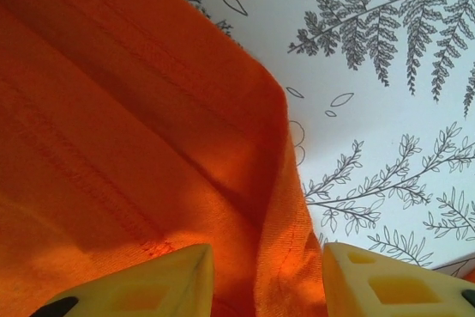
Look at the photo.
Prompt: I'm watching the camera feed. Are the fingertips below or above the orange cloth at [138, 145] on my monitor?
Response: Below.

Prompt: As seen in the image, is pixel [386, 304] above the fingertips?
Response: No.

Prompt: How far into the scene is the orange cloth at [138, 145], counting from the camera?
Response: 0.095 metres.

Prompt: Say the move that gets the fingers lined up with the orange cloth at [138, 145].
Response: Left by 0.037 metres; up by 0.028 metres.

